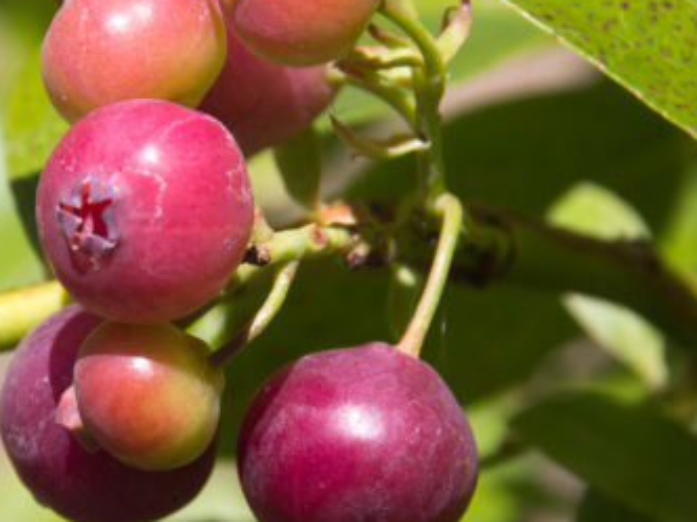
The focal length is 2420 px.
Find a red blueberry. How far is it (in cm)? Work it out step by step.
Position in the image: (355, 458)
Edges: (238, 458), (475, 458)
Span in the image = 475 - 238 = 237 px
Actual span ≈ 1.3 cm
Depth = focal length · actual span / span in the image = 2420 · 1.3 / 237 = 13.3 cm
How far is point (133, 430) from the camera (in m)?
0.13
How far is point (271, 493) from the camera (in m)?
0.13
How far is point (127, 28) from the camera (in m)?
0.13
